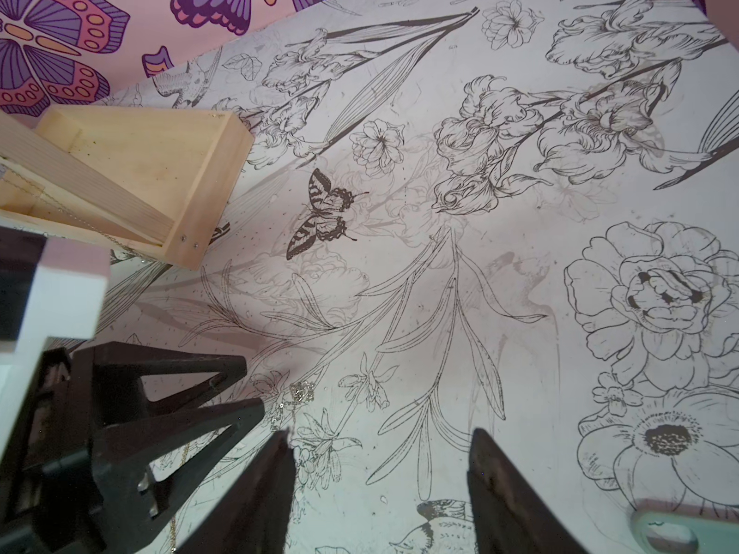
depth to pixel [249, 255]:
300 mm
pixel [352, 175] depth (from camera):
298 mm
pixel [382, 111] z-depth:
315 mm
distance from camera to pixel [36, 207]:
404 mm
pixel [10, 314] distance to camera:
110 mm
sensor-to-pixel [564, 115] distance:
259 mm
